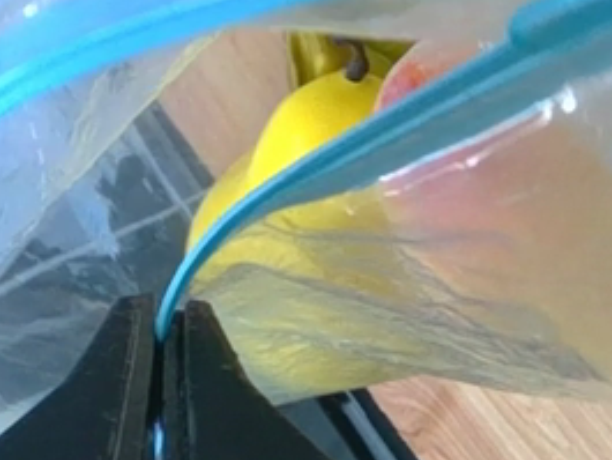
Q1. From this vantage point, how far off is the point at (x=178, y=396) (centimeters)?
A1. Estimated at 10.0 cm.

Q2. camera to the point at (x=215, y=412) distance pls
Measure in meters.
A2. Close to 0.094 m.

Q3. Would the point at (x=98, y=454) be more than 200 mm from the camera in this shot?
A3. no

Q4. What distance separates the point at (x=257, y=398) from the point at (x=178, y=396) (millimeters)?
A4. Looks like 8 mm.

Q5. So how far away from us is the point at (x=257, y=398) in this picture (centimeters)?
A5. Roughly 9.9 cm from the viewpoint.

